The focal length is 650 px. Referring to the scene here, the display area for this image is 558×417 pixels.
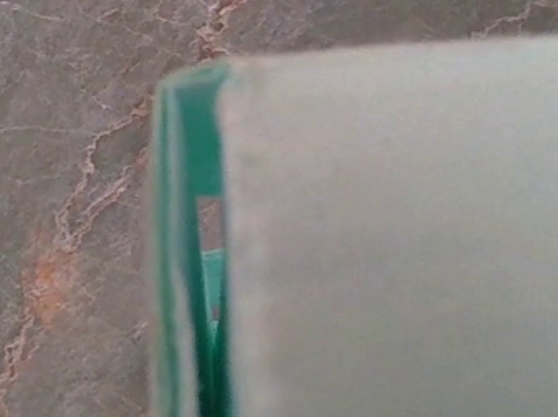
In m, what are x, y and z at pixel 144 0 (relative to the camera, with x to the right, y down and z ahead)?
(-0.030, -0.046, 0.144)

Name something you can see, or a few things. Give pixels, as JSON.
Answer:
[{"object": "card layers", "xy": [192, 384]}]

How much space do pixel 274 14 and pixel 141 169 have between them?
0.151 feet

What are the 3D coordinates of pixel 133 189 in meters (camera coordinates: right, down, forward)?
(-0.030, -0.004, 0.134)

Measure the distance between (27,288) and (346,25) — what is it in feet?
0.293

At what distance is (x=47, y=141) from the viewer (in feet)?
0.440

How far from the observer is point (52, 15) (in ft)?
0.460

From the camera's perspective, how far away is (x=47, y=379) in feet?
0.406

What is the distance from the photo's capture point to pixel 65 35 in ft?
0.458

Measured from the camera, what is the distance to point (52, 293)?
12.7 centimetres

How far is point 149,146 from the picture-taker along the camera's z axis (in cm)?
13.6

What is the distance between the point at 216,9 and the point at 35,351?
0.083m

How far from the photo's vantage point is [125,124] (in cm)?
13.7

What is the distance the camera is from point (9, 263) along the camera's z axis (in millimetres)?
127
